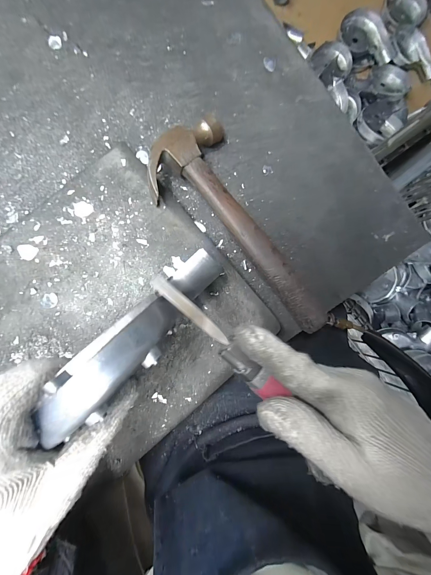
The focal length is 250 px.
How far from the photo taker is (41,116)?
32.3 cm

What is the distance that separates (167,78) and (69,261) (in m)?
0.274

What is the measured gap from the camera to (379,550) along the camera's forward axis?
233mm

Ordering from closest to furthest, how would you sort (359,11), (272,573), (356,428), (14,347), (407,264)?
1. (356,428)
2. (272,573)
3. (14,347)
4. (407,264)
5. (359,11)

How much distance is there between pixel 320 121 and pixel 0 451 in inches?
17.59

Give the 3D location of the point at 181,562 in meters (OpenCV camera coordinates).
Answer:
(-0.028, 0.225, 0.216)

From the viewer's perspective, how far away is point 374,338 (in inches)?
16.33

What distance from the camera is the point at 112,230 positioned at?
11.59 inches

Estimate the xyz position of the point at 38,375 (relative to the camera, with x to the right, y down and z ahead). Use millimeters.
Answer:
(-95, 47, 136)

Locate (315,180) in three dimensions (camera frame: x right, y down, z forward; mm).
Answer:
(132, -143, 334)

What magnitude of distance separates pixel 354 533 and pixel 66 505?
0.837 feet

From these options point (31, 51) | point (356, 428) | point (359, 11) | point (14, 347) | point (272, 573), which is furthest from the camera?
point (359, 11)

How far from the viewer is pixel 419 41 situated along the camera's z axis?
0.890 m

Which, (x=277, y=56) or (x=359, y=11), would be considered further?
(x=359, y=11)

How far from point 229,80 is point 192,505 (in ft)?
1.643

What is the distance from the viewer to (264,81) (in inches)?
13.13

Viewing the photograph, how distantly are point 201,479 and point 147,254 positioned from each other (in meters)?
0.251

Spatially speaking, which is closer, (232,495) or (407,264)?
(232,495)

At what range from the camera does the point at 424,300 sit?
2.802 feet

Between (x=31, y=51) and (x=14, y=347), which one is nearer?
(x=14, y=347)

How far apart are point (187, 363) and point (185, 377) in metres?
0.016

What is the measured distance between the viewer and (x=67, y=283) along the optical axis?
0.291 meters

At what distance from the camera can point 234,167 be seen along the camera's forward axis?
0.331 m
